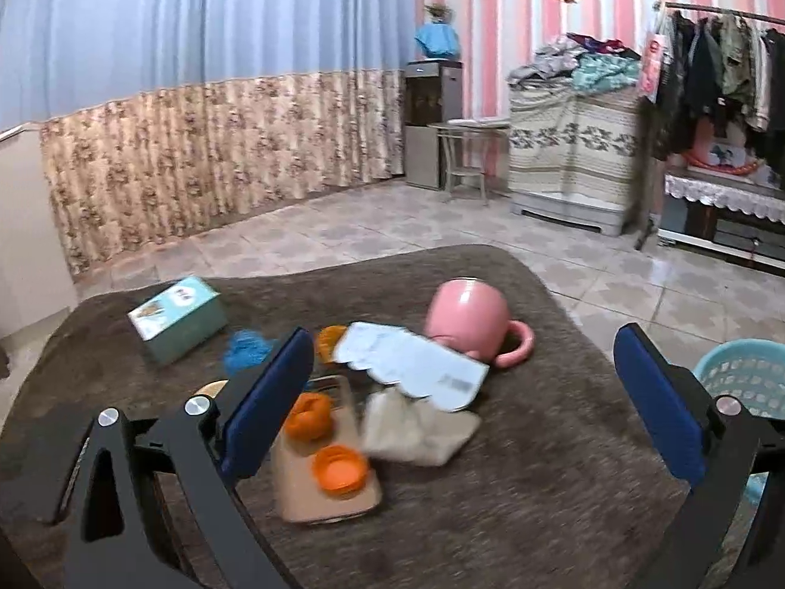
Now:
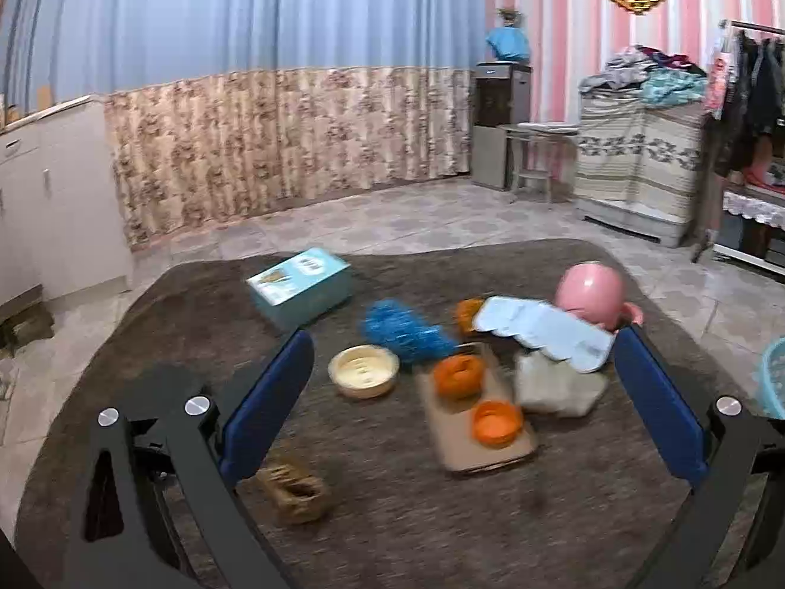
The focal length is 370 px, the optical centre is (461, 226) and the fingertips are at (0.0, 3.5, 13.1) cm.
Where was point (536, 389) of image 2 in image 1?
[383, 434]
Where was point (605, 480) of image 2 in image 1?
[464, 543]
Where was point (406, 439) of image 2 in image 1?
[255, 481]
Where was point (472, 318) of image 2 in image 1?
[333, 348]
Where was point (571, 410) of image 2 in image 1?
[425, 459]
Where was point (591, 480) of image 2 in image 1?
[446, 542]
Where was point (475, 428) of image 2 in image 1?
[319, 475]
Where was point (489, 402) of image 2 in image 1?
[334, 447]
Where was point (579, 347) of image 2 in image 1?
[442, 382]
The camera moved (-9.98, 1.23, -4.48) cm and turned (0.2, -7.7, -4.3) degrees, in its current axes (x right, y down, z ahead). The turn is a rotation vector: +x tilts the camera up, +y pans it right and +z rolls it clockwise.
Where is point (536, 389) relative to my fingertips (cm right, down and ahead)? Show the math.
In image 1: (383, 434)
Lens distortion: too large to triangulate
Depth: about 28.1 cm
Right of the camera: about 6.2 cm
Down from the camera: about 13.5 cm
From the fingertips = (right, down, depth) - fingertips = (6.2, 13.5, 28.1) - (0.0, 3.5, 13.1) = (6.2, 10.0, 15.0) cm
Would the fingertips close on that exact spot? no
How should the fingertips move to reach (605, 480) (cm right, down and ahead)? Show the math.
In image 1: (464, 543)
Lens distortion: too large to triangulate
Depth: about 21.5 cm
Right of the camera: about 11.0 cm
Down from the camera: about 19.3 cm
From the fingertips = (right, down, depth) - fingertips = (11.0, 19.3, 21.5) - (0.0, 3.5, 13.1) = (11.0, 15.8, 8.4) cm
Would the fingertips close on that exact spot? no
